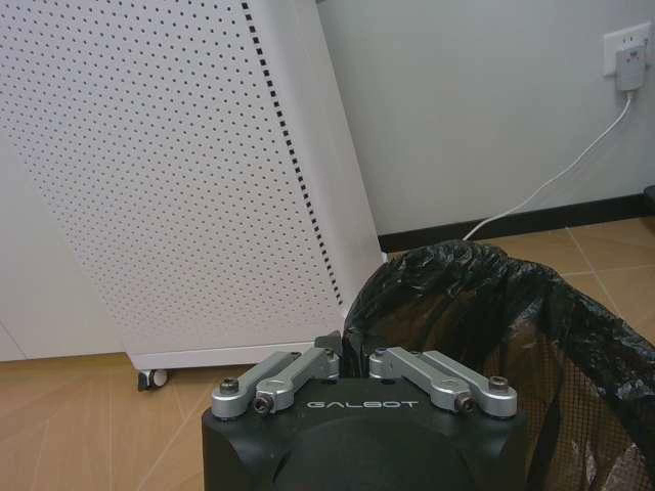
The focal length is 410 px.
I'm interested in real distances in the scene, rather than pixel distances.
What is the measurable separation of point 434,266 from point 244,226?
447 mm

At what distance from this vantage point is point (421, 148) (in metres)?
1.043

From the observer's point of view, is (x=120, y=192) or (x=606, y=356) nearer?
(x=606, y=356)

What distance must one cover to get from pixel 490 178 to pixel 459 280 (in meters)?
0.856

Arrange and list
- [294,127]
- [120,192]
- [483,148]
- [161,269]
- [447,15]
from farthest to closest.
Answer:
[483,148]
[447,15]
[161,269]
[120,192]
[294,127]

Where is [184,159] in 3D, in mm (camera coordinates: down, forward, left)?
(-146, 625, 224)

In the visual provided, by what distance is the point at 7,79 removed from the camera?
637 mm

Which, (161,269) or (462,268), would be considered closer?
(462,268)

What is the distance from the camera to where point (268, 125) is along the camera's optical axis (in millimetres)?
568

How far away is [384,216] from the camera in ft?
3.801

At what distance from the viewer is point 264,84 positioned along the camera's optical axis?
0.544 meters

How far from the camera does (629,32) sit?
820 mm

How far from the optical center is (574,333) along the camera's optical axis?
0.278 metres

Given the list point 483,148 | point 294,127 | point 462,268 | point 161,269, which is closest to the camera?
point 462,268

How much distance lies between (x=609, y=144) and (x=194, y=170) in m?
0.918

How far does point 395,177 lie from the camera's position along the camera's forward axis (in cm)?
109.7

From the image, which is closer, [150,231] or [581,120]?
[150,231]

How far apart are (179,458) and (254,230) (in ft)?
1.381

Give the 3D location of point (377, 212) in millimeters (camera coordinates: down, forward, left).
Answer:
(-116, 1154, -138)

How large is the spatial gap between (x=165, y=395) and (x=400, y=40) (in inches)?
38.11

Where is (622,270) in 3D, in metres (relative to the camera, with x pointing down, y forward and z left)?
(0.036, 0.813, -0.599)

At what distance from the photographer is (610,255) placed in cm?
87.2

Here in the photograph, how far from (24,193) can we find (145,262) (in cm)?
30.9
